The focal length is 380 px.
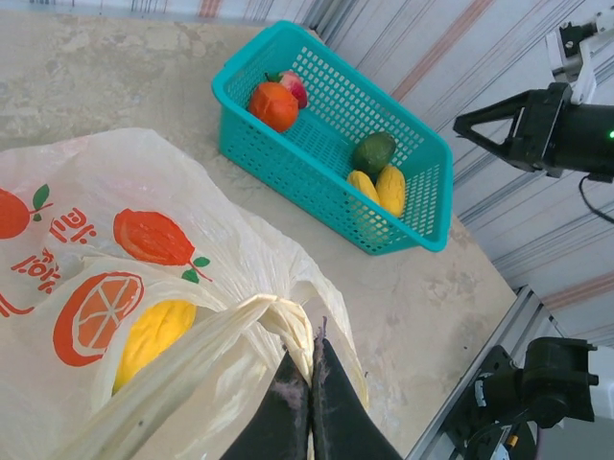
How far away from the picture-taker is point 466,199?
2.547ft

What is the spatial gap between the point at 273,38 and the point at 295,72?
0.293 feet

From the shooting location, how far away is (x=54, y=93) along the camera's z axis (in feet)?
1.406

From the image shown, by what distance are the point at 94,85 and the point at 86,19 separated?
5.01 inches

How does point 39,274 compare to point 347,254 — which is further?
point 347,254

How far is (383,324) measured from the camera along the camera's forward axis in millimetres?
504

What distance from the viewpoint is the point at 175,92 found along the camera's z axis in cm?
52.5

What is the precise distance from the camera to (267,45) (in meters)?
0.519

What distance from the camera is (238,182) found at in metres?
0.501

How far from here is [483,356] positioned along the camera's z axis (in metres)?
0.567

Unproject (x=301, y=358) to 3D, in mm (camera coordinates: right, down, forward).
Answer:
(0, 29, 82)

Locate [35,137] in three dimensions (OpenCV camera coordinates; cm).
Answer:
(-28.3, -9.5, 39.1)

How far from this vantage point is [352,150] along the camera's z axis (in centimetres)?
66.6

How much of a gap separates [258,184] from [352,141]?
0.228 meters

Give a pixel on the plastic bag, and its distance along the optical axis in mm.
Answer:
(173, 220), 290 mm

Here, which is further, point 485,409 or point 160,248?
point 485,409

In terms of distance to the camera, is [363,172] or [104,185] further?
[363,172]

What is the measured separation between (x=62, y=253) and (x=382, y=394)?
372 mm
